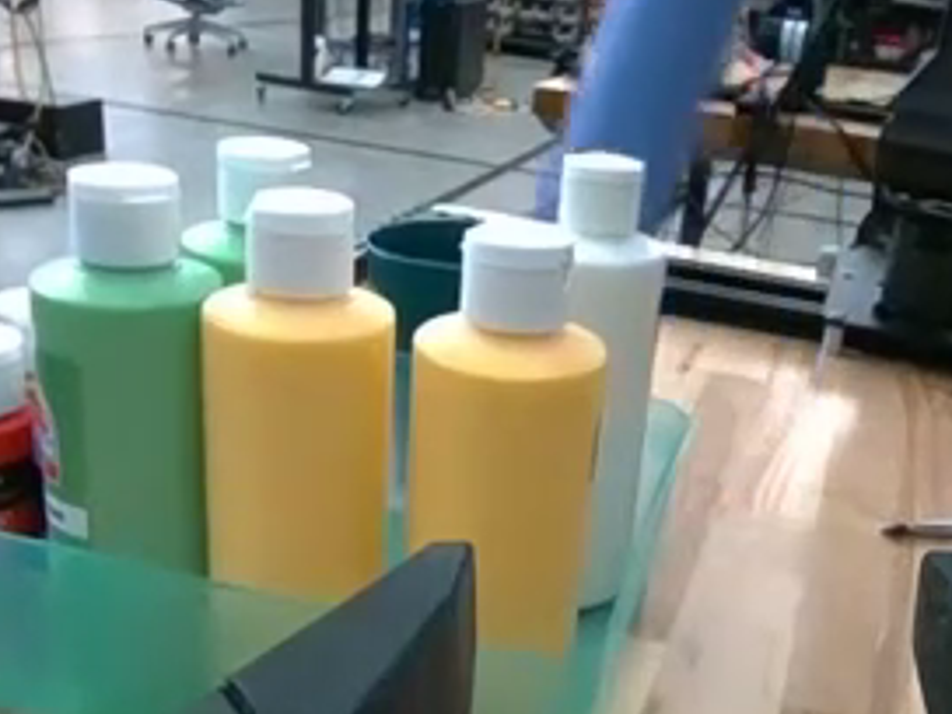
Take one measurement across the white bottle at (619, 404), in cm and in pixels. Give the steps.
Real span ≈ 14.2 cm
Opposite edges: (608, 155), (627, 557)
Span in pixels = √((627 − 608)² + (557 − 155)²) = 402 px
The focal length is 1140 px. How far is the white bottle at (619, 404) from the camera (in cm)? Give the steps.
Depth = focal length × real span ÷ span in pixels = 1140 × 14.2 ÷ 402 = 40.3 cm
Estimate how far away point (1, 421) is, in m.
0.363
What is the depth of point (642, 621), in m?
0.446
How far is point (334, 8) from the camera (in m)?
4.408
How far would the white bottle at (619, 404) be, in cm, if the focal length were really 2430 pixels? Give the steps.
Depth = focal length × real span ÷ span in pixels = 2430 × 14.2 ÷ 402 = 85.8 cm
